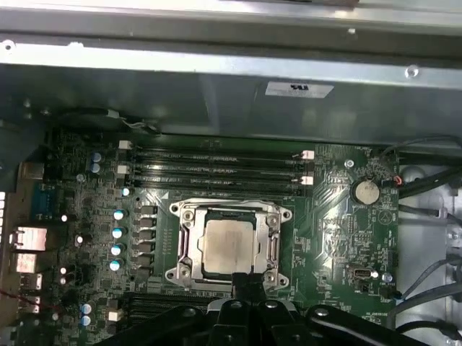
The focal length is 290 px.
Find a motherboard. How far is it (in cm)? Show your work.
Location: (151, 219)
Endpoints: (21, 235), (396, 253)
Span in the image = √((396 − 21)² + (253 − 235)²) = 375 px
True span ≈ 29.9 cm
Depth = focal length × true span ÷ span in the image = 290 × 29.9 ÷ 375 = 23.1 cm
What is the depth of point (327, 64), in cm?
9.7
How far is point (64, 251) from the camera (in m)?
0.239
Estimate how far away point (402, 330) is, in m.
0.240
